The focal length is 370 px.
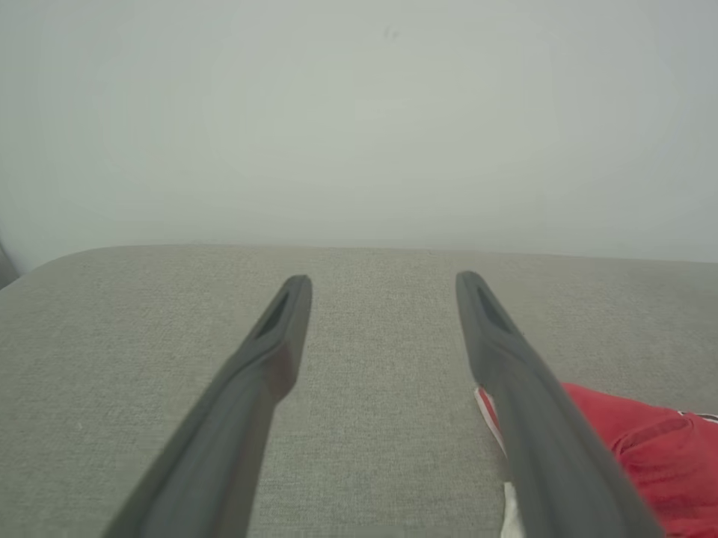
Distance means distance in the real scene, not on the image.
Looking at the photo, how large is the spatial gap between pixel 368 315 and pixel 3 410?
0.27m

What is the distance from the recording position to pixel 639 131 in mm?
538

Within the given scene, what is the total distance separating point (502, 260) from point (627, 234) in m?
0.38

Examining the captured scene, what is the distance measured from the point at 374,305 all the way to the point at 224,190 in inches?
15.32

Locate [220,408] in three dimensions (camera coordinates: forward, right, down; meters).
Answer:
(0.069, -0.024, 0.025)

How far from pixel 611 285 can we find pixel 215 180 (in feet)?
1.93

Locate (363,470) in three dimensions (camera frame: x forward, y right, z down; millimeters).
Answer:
(224, 3, 120)

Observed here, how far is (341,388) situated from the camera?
0.28 metres

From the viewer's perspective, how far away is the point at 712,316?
1.140 feet

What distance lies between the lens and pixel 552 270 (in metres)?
0.43

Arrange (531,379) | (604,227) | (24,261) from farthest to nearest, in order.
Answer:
(24,261) > (604,227) > (531,379)

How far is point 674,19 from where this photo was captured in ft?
1.49

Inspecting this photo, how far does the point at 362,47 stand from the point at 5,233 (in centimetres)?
70.1

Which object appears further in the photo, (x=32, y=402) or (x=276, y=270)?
(x=276, y=270)

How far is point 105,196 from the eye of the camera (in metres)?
0.65

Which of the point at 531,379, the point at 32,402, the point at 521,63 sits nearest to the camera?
the point at 531,379

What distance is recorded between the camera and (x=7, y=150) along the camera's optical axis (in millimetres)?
611

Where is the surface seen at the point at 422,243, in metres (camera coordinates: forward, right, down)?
(0.659, 0.114, -0.048)

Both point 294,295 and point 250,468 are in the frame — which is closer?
point 250,468

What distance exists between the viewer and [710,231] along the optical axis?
62.8 centimetres

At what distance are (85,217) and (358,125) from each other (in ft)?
1.61

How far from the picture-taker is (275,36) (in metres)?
0.50

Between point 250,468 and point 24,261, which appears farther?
point 24,261
